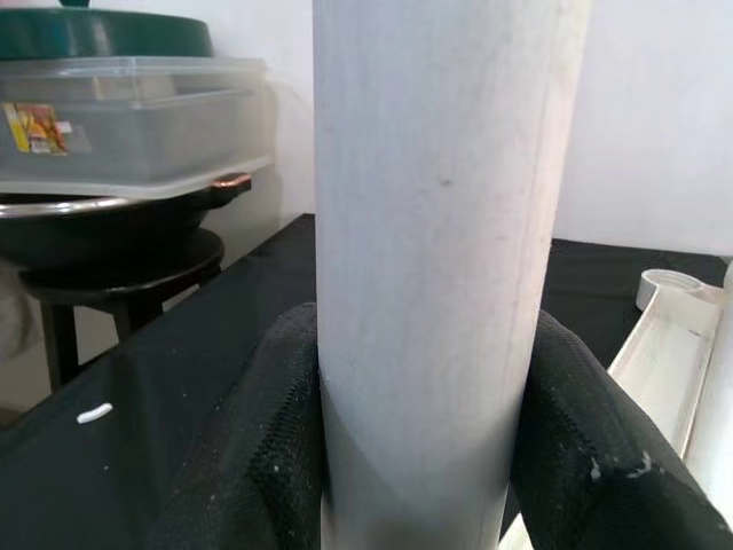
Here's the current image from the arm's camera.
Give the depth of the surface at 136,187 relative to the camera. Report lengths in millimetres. 547mm
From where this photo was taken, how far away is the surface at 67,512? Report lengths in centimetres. 25.1cm
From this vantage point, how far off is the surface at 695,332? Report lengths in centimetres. 42.5cm
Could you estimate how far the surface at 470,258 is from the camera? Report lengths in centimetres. 5.7cm
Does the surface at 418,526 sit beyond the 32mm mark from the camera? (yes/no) yes
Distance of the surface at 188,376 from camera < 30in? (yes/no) yes
